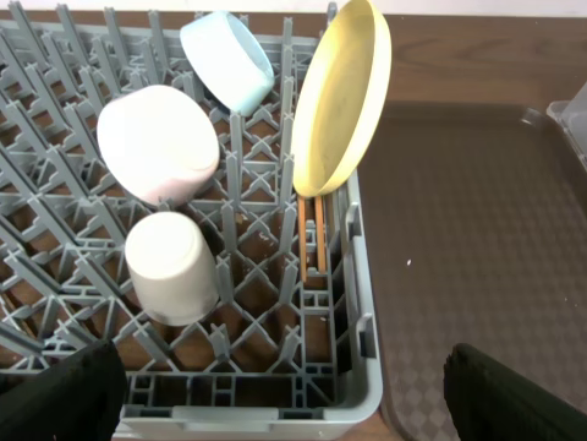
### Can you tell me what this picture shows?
A grey pronged rack holds a yellow dish, a light blue cup and two white pieces of dishware, next to a dark brown tray, with dark gripper tips at the bottom edge.

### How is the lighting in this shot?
Bright, with some glare on the white items

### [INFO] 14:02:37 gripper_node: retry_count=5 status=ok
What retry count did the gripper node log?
The gripper node logged a retry count of 5.

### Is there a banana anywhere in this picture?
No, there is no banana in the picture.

### I want to know how far the point located at (318,233) is from the camera.
0.412 metres

